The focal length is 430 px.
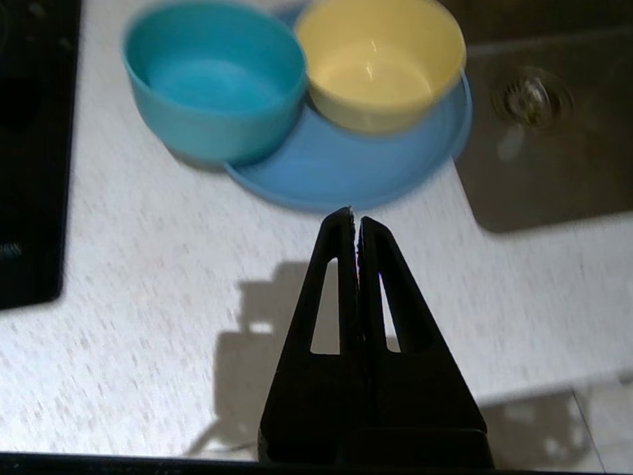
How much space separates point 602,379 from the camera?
0.268m

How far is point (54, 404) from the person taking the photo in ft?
0.837

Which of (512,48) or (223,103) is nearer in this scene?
(223,103)

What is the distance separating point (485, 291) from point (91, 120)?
1.081 feet

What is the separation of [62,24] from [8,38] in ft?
0.153

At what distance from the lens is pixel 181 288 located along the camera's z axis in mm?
292

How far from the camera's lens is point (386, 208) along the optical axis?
316mm

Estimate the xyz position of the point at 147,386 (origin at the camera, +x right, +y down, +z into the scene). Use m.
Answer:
(-0.104, 0.092, 0.262)

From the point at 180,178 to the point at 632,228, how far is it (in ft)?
1.083

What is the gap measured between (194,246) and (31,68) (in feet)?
0.748

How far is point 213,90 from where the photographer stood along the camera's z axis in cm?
32.6

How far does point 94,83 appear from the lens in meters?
0.366

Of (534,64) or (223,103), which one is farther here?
(534,64)

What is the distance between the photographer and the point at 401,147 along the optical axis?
33.1cm

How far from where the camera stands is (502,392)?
260 mm

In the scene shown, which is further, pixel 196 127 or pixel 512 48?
pixel 512 48

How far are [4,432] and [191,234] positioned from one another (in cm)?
16.2

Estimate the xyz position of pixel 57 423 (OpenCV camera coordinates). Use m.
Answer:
(-0.153, 0.110, 0.251)

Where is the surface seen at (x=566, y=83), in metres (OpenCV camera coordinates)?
(0.382, -0.236, 0.665)

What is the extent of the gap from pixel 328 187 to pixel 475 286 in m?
0.123

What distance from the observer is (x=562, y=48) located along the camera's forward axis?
693 millimetres
